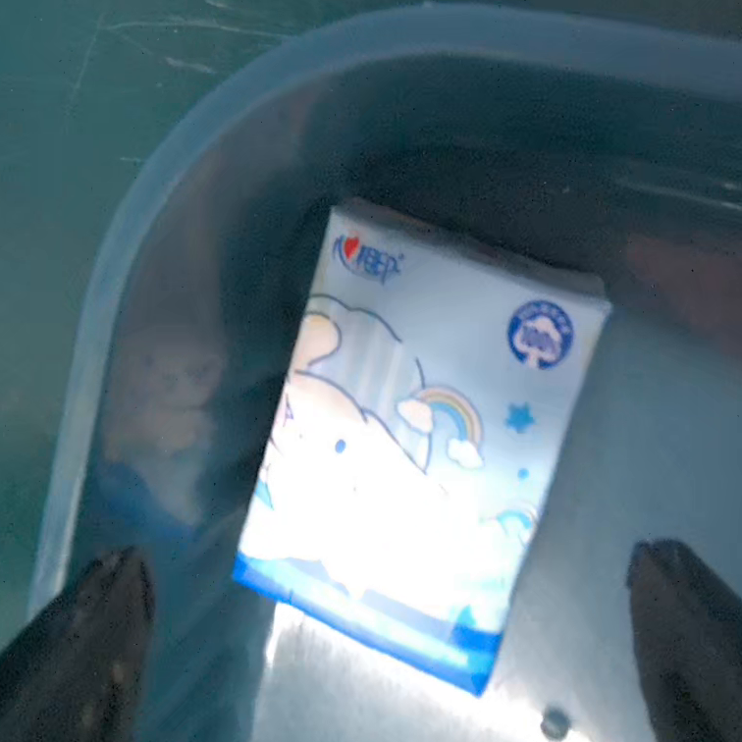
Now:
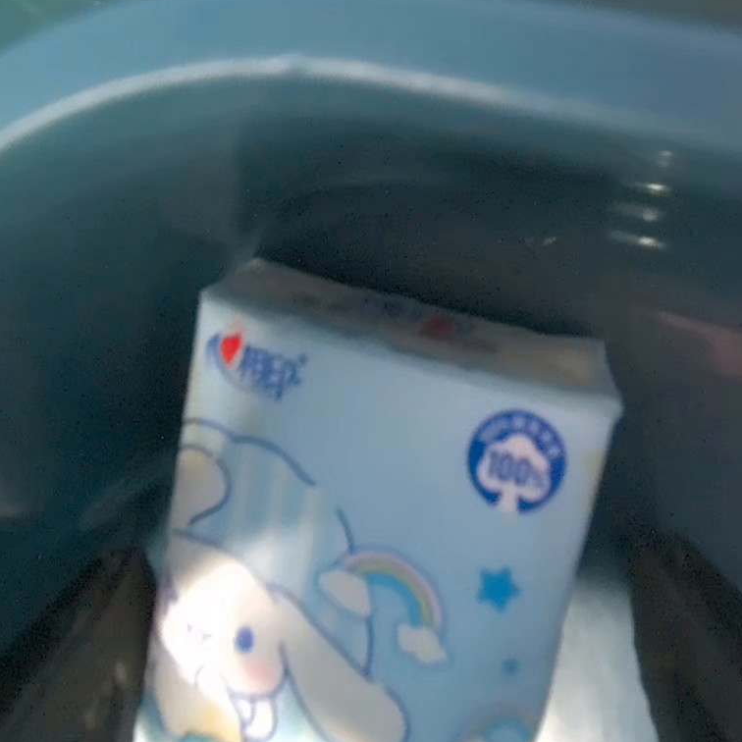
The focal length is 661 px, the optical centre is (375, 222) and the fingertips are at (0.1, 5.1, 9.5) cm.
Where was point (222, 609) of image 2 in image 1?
[326, 424]
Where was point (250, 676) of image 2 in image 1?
[341, 471]
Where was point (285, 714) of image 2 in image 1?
[363, 498]
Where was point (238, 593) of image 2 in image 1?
[339, 413]
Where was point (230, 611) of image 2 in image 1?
[332, 426]
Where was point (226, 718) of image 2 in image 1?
[320, 502]
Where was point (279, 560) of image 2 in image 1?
[371, 392]
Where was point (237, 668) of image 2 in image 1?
[332, 466]
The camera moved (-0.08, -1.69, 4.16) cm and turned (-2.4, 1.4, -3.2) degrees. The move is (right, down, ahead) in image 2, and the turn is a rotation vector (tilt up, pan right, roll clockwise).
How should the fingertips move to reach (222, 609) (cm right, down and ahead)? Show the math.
Match in image 1: (326, 424)
Lens distortion: small
Without the rotation = (326, 424) rotated by (2.4, -1.4, 3.2) degrees = (300, 391)
Disparity in y = 391 - 609 = -218 px
Pixels from centre = 391 - 222 = 169 px
Depth = (focal length * move down - pixels from centre * move ahead) / disparity = (661 * (-1.69) - 169 * 4.16) / (-218) = (-1117.09 - 703.04) / (-218) = -1820.13 / (-218) = 8.3 cm
Right of the camera ≈ -1.9 cm
Down from the camera ≈ 4.6 cm
From the fingertips = (right, down, depth) - fingertips = (-1.9, 4.6, 8.3) - (0.1, 5.1, 9.5) = (-2.0, -0.5, -1.2) cm
If I closed now, would that point be between the fingertips? yes
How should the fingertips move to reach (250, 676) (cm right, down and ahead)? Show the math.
Match in image 1: (341, 471)
Lens distortion: small
Without the rotation = (341, 471) rotated by (2.4, -1.4, 3.2) degrees = (312, 438)
Disparity in y = 438 - 676 = -238 px
Pixels from centre = 438 - 222 = 216 px
Depth = (focal length * move down - pixels from centre * move ahead) / disparity = (661 * (-1.69) - 216 * 4.16) / (-238) = (-1117.09 - 898.56) / (-238) = -2015.65 / (-238) = 8.5 cm
Right of the camera ≈ -1.6 cm
Down from the camera ≈ 5.5 cm
From the fingertips = (right, down, depth) - fingertips = (-1.6, 5.5, 8.5) - (0.1, 5.1, 9.5) = (-1.7, 0.4, -1.0) cm
If I closed now, would that point be between the fingertips? yes
